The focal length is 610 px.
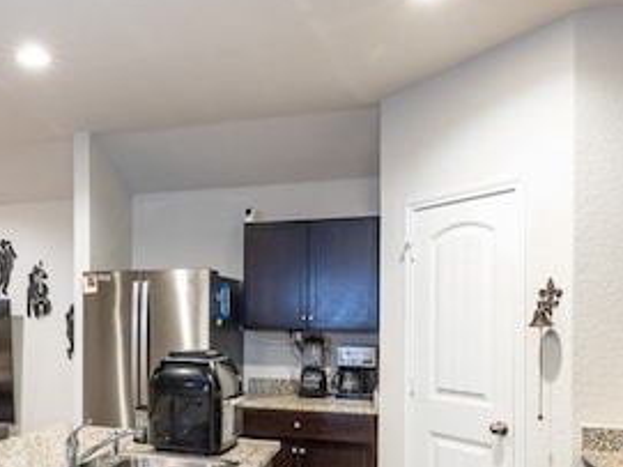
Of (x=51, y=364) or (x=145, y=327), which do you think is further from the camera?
(x=51, y=364)

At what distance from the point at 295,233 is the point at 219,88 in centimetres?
123

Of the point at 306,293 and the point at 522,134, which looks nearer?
the point at 522,134

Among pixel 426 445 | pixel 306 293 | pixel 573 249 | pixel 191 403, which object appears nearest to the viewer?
pixel 191 403

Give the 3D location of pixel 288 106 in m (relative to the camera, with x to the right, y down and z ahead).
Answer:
(-0.18, -0.75, 3.99)

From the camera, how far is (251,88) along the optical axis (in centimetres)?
363

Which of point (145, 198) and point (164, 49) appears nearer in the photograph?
point (164, 49)

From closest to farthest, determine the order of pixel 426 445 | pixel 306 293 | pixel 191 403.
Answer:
pixel 191 403, pixel 426 445, pixel 306 293

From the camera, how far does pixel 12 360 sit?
4859 mm

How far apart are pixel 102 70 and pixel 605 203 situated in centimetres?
239

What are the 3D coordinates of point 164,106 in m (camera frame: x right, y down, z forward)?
(-0.92, -0.76, 3.80)

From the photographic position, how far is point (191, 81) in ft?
11.3

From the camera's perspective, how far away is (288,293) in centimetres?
438

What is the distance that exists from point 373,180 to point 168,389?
285cm

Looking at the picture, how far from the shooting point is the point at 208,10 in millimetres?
2693

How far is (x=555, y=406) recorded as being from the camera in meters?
2.81

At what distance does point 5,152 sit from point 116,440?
325 centimetres

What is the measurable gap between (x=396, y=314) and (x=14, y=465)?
2295 millimetres

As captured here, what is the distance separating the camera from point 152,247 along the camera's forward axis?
195 inches

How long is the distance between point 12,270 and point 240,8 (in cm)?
357

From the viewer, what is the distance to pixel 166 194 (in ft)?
16.3

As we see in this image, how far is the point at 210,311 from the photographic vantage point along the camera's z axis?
398 centimetres

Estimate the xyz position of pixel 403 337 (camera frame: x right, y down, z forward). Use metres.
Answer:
(0.48, 0.60, 3.57)
